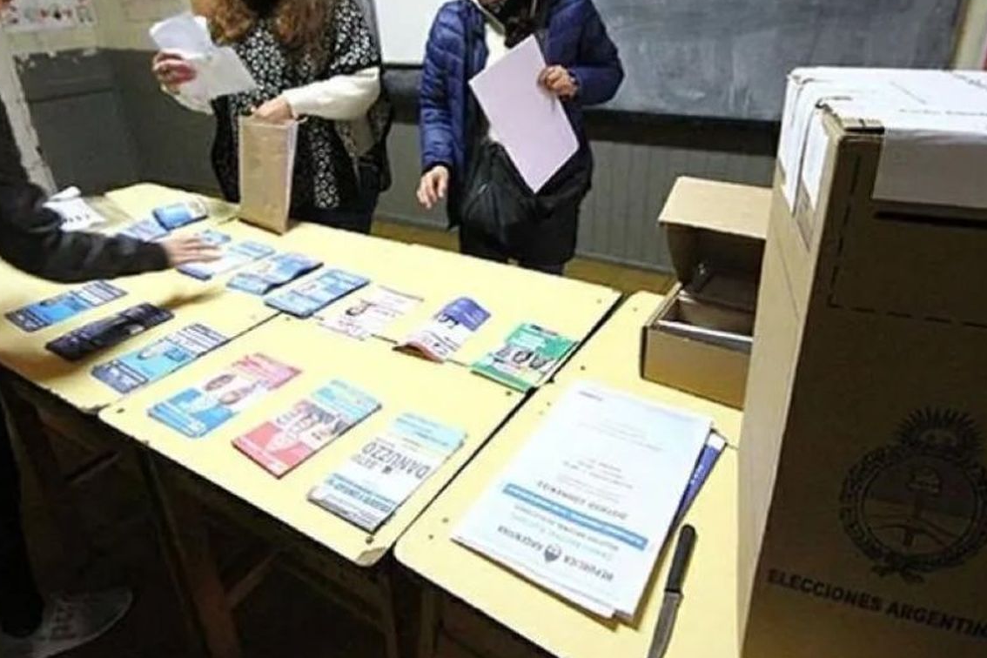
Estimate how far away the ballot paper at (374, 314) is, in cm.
116.4
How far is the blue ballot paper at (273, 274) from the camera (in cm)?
133.3
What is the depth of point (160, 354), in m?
1.062
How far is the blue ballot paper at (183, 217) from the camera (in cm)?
168.3
